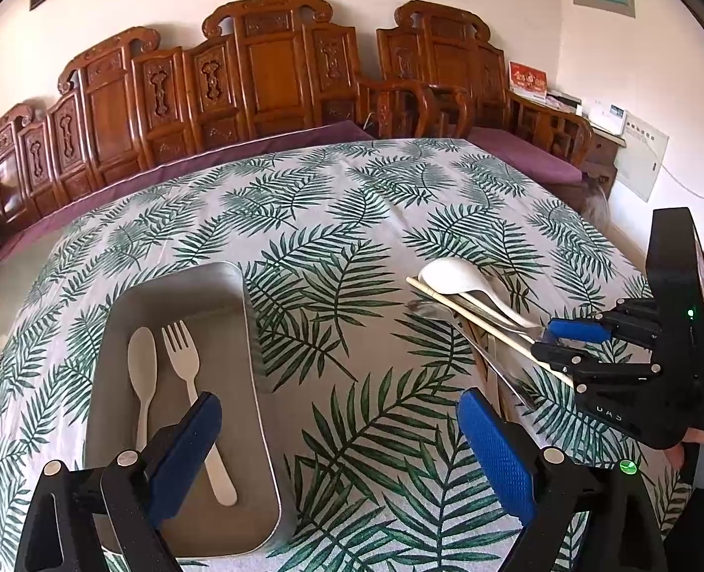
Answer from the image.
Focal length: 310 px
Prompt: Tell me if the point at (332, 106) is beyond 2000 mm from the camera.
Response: no

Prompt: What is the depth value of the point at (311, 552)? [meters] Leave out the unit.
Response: 0.13

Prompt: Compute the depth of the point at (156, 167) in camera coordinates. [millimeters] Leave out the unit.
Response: 950

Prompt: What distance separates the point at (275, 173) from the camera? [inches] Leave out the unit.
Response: 20

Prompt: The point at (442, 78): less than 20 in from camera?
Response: no

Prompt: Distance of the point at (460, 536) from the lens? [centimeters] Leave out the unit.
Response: 13

